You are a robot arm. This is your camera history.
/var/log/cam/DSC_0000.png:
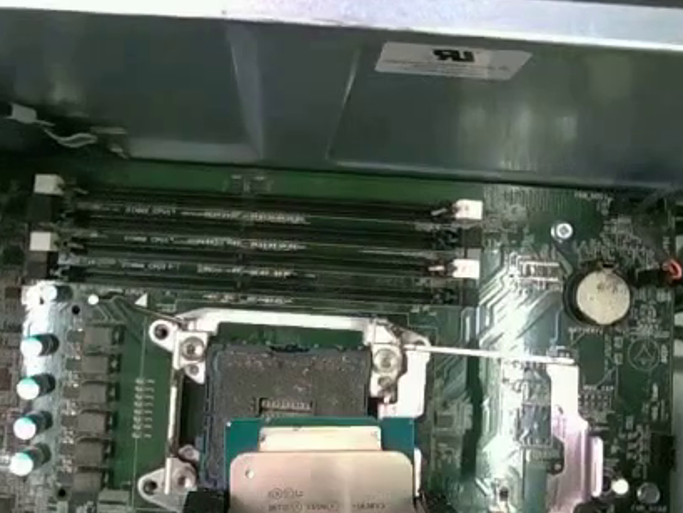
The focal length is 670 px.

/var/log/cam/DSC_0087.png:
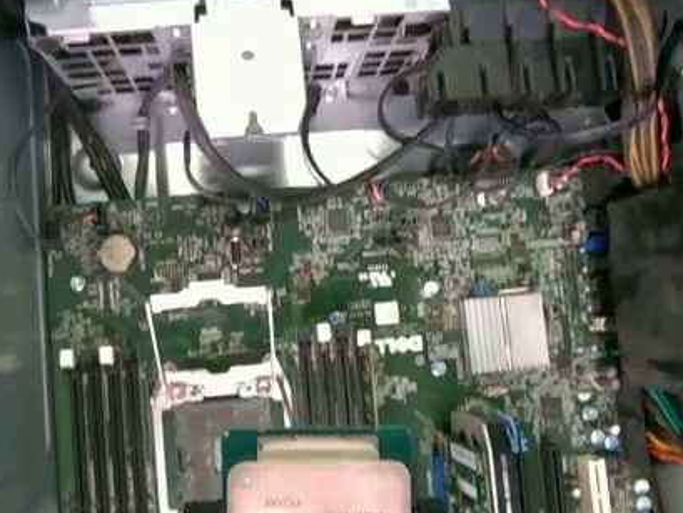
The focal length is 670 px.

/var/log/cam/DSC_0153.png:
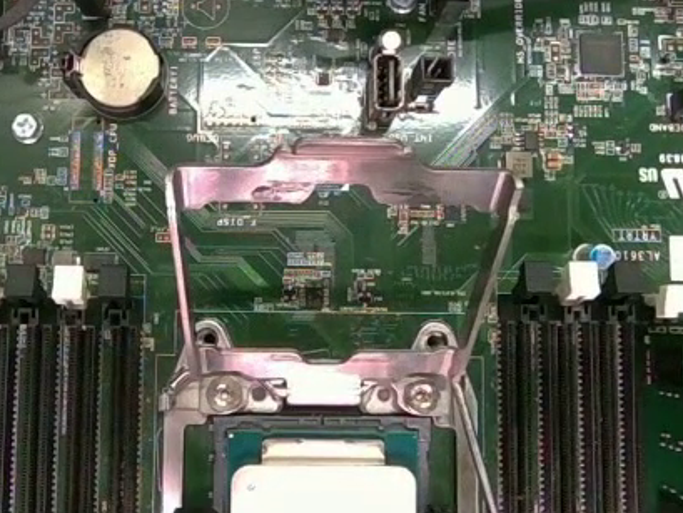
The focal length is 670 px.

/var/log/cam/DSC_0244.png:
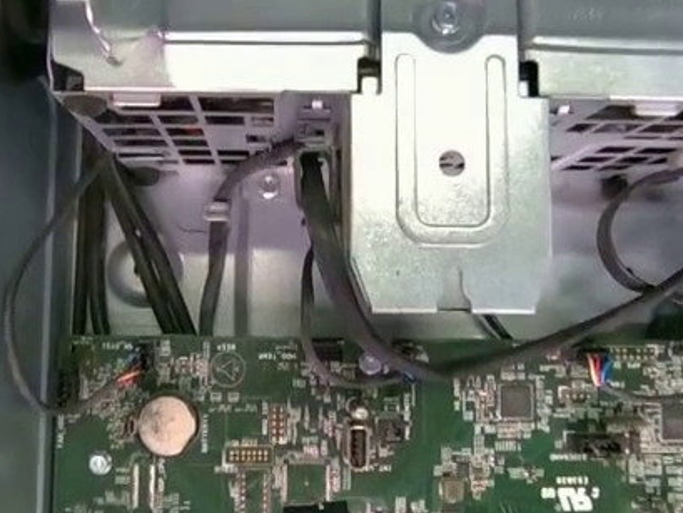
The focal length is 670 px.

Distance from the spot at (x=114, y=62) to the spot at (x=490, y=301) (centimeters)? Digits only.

10.6

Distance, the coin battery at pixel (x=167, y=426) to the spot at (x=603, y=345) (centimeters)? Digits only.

15.8

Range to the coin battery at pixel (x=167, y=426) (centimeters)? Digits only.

22.2

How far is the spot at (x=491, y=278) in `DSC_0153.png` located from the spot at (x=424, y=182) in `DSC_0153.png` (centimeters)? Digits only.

2.9

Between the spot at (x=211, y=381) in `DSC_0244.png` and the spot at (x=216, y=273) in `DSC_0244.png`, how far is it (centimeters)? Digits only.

4.1

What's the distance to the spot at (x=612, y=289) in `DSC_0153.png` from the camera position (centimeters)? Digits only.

15.5

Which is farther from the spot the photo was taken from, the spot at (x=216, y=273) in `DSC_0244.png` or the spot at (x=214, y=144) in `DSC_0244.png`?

spot at (x=216, y=273) in `DSC_0244.png`

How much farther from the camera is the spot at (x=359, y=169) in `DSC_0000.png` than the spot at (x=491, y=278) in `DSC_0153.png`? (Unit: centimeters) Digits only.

8.6

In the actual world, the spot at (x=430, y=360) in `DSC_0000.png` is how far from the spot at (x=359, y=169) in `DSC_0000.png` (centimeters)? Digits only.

7.9

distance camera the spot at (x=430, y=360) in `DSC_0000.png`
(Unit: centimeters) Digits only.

26.3

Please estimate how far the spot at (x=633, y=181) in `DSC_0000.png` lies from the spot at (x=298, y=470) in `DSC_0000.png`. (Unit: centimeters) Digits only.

17.8

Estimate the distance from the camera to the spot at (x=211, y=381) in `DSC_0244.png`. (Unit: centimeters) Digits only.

23.0

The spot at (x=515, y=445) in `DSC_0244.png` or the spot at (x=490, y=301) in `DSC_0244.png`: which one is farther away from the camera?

spot at (x=515, y=445) in `DSC_0244.png`

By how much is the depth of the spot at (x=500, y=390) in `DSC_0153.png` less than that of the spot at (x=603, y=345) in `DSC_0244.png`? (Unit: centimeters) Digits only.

8.4

